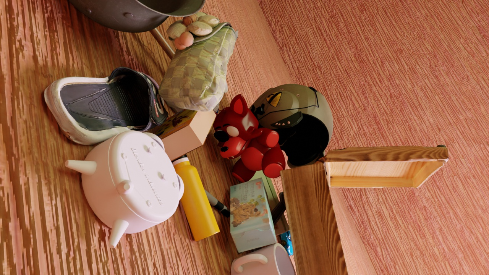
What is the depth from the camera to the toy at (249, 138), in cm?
78.6
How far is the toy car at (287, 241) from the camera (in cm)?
95.9
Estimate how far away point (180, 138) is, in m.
0.587
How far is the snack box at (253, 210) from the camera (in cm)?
70.1
